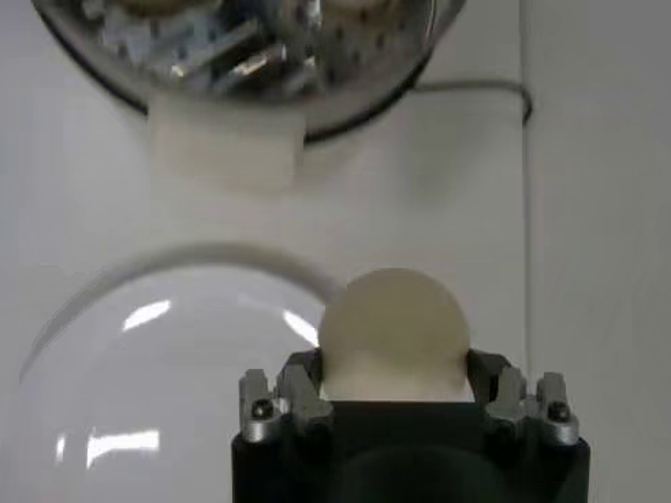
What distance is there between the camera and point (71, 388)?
15.67 inches

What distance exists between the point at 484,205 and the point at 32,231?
44.6cm

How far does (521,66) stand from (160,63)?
1.381ft

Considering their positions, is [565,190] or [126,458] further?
[565,190]

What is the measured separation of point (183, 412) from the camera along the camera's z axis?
41.7cm

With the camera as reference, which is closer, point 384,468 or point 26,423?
point 384,468

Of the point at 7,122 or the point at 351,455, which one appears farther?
the point at 7,122

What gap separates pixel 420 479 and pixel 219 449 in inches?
13.46

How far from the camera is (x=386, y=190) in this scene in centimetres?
47.9

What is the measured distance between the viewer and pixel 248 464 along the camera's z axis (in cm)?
13.7

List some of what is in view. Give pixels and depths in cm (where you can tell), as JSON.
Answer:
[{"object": "steamer", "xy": [260, 52], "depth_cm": 32.9}, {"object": "baozi", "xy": [392, 332]}]

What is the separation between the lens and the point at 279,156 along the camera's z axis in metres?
0.264

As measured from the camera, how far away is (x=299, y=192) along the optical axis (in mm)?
464

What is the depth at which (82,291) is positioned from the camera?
0.419 meters

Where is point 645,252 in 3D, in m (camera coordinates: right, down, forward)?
(0.389, 0.001, 0.526)

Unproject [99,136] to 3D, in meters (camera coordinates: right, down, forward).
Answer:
(-0.221, -0.109, 0.440)

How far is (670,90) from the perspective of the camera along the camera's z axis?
56.9 centimetres

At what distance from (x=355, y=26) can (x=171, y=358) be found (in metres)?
0.324
